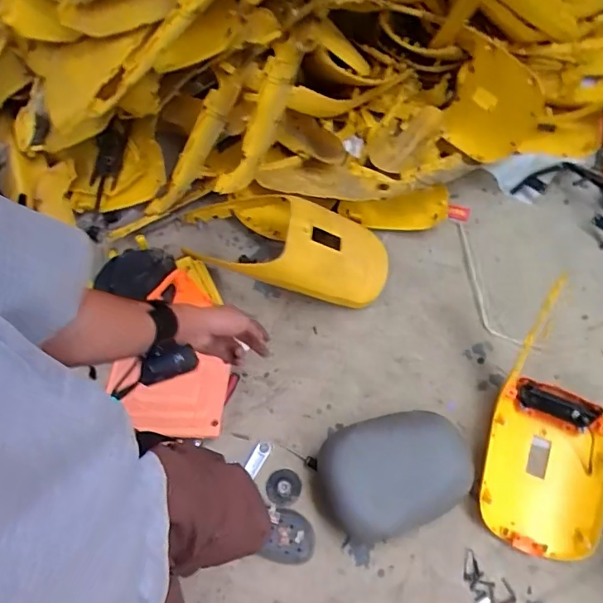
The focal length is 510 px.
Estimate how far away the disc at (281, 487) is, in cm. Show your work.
Opposite edges: (283, 468), (283, 506)
Physical size ~ 9.2 cm
Apparent size = 506 - 468 = 38 px
Depth = focal length * physical size / apparent size = 510 * 9.2 / 38 = 123.5 cm
